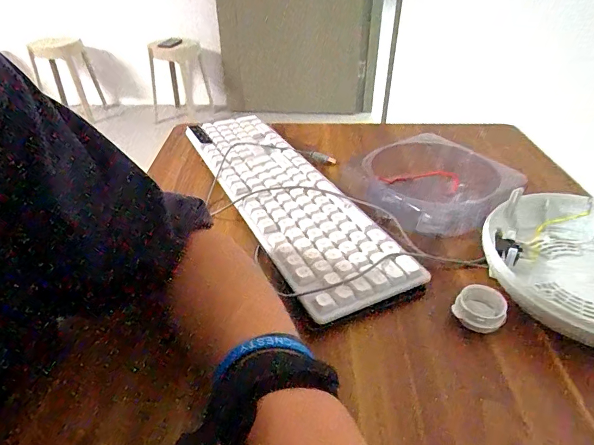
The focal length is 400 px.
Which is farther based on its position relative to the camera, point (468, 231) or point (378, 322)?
point (468, 231)

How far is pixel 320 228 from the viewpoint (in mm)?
428

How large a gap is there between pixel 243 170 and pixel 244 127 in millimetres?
140

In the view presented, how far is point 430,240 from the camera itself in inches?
17.88

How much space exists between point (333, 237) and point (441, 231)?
0.427ft

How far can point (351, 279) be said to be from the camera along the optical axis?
364 mm

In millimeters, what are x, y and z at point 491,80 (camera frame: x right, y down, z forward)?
(277, -204, 571)

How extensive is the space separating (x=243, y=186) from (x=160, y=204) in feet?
0.716

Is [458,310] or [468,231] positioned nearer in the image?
[458,310]

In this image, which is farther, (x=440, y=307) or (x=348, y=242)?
(x=348, y=242)

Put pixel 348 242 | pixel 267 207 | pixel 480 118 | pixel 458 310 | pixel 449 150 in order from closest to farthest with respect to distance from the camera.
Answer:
pixel 458 310, pixel 348 242, pixel 267 207, pixel 449 150, pixel 480 118

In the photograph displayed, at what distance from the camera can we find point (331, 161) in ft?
1.900

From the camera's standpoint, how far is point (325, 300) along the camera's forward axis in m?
0.345

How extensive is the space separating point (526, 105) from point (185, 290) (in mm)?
633

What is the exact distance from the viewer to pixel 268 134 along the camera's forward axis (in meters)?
0.619

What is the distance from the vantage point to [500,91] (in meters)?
0.602

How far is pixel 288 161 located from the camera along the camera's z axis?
1.787ft

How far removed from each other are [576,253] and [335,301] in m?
0.269

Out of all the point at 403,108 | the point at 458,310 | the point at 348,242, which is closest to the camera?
the point at 458,310

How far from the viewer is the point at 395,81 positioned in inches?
27.79

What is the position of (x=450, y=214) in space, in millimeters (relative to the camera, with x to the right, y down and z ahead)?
(172, -9, 449)

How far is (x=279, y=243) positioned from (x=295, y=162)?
0.172 meters

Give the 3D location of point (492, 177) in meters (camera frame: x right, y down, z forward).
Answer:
(0.237, -0.055, 0.483)
